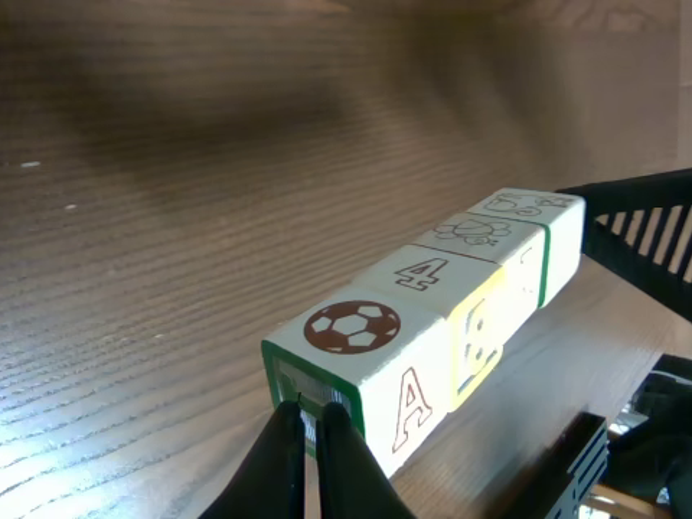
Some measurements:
**is point <512, 163> further away than 600 mm from cam**
No.

**is point <604, 462> further away than 1000 mm from cam**
No.

**is point <265, 134> further away than 330 mm from cam**
No.

**is point <624, 46> further away than 1000 mm from cam**
No.

**is point <645, 499> further away than 3000 mm from cam**
No.

**is point <404, 271> further away than 72 mm from cam**
Yes.

